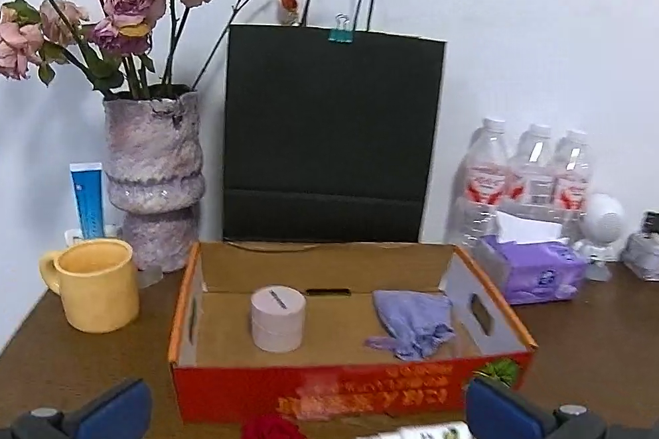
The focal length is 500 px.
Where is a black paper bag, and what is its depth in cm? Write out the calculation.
Location: (331, 134)
Opposite edges: (223, 131), (434, 140)
Size in the image = √((434 − 223)² + (140 − 131)²) = 211 px
Real size ≈ 25.2 cm
Distance = focal length × real size / size in the image = 500 × 25.2 / 211 = 59.7 cm
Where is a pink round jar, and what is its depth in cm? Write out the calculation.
Location: (278, 319)
Opposite edges: (278, 285), (278, 353)
Size in the image = 353 − 285 = 68 px
Real size ≈ 7.3 cm
Distance = focal length × real size / size in the image = 500 × 7.3 / 68 = 53.7 cm
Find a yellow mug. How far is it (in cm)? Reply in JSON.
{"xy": [95, 293], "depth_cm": 50.7}
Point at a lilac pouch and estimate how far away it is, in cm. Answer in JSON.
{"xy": [411, 323], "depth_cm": 53.8}
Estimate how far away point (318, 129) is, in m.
0.57
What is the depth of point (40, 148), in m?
0.68
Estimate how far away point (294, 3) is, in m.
0.59
